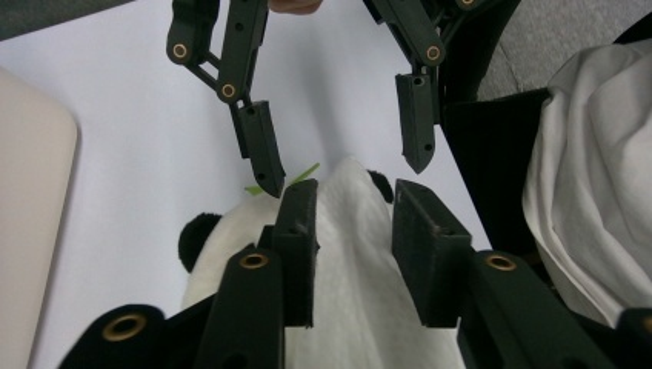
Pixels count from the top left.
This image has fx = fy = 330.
For this photo, is pixel (515, 74) or pixel (463, 129) closer to the camera? Answer: Pixel (463, 129).
For this photo, is pixel (635, 265) or pixel (488, 151) closer to the camera? Answer: Pixel (635, 265).
For this photo, is pixel (45, 116) or pixel (277, 17) closer to the camera? Answer: Pixel (45, 116).
camera to pixel (123, 69) distance pls Answer: ~31 centimetres.
